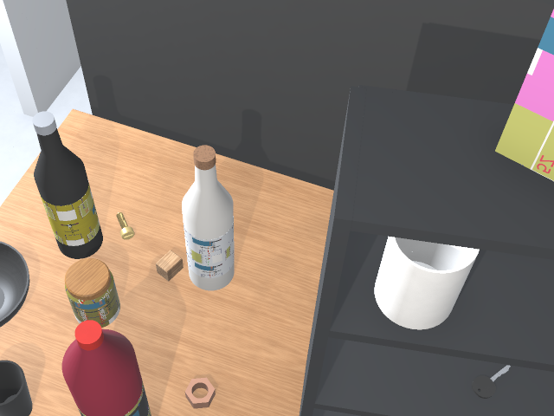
Depth estimate for the mug near column 419, row 286, please.
0.699 meters, roughly.

How far into the scene is pixel column 104, row 156, counting from the camera?
Its depth is about 1.394 meters.

Camera-to-pixel column 272, row 202 range?
About 1.346 meters from the camera.

The jar near column 92, row 291 is how far from the camera?
Roughly 1.107 meters.

The bottle near column 209, row 225 to the mug near column 419, row 286, how far?
The distance is about 0.451 meters.

Would you say the bottle near column 209, row 225 sits under 0.5 meters away from the camera?
nope

